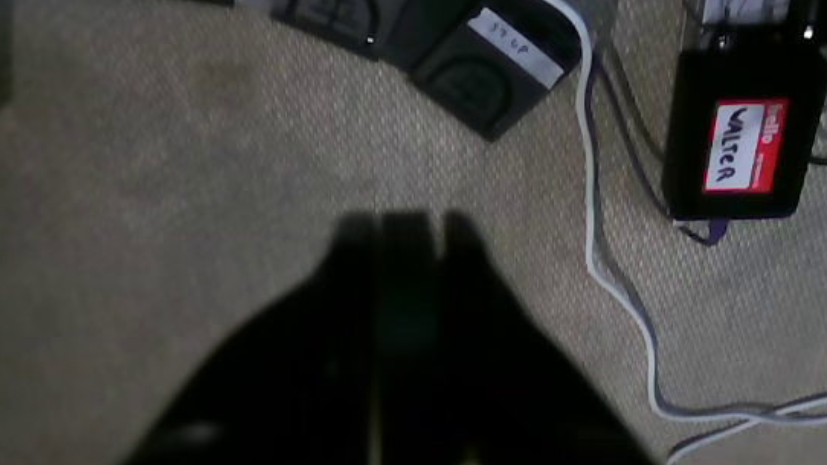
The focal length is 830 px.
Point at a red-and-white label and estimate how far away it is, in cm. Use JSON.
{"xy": [745, 137], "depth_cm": 61.6}
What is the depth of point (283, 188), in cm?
79.3
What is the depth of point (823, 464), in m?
0.973
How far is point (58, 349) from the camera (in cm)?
94.4
